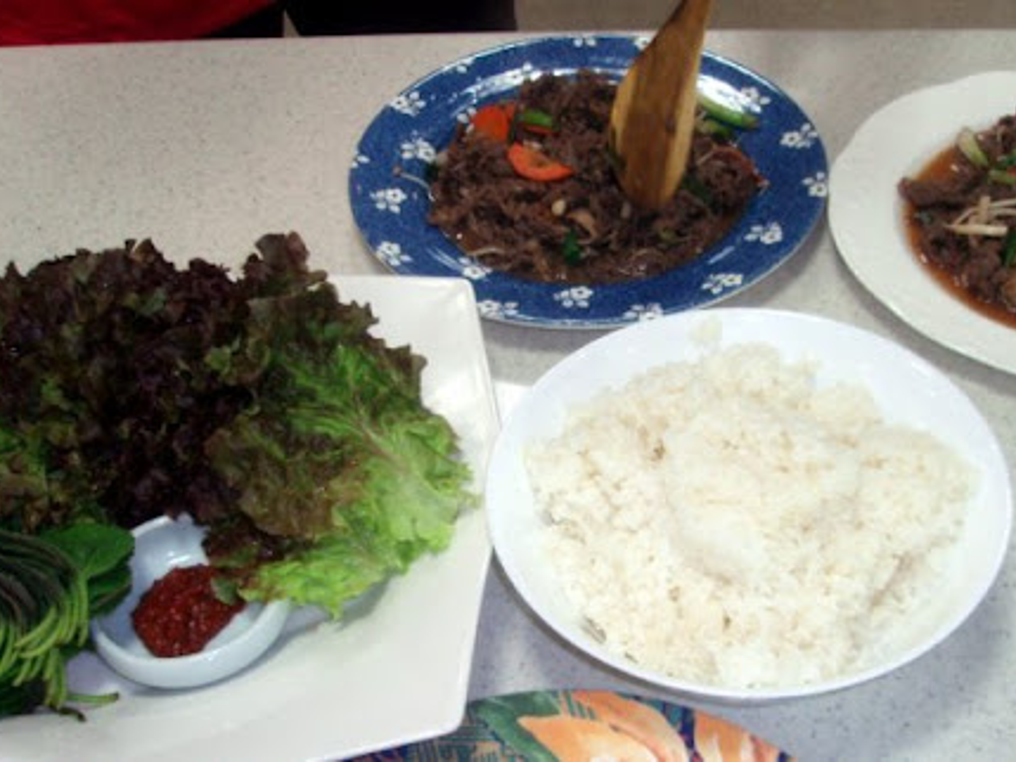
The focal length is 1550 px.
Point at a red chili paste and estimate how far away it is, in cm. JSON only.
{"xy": [181, 611], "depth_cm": 69.5}
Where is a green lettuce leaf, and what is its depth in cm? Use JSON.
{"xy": [332, 453], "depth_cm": 70.3}
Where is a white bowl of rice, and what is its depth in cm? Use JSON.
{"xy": [747, 505], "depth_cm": 68.3}
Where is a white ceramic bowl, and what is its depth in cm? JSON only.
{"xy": [837, 363], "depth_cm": 76.2}
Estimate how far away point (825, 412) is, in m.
0.744
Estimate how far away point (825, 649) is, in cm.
64.9
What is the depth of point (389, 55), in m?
1.099
